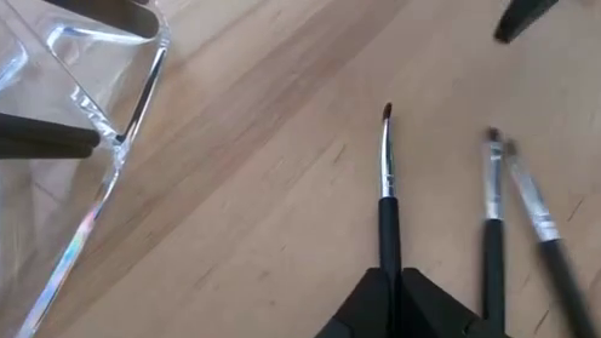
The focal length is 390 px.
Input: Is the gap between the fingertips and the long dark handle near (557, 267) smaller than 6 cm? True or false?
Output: True
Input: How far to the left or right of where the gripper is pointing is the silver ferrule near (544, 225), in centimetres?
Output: 3.5 cm to the right
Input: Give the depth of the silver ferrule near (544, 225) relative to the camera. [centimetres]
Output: Approx. 9.5 cm
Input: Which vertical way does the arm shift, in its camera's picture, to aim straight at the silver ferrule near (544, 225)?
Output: Up
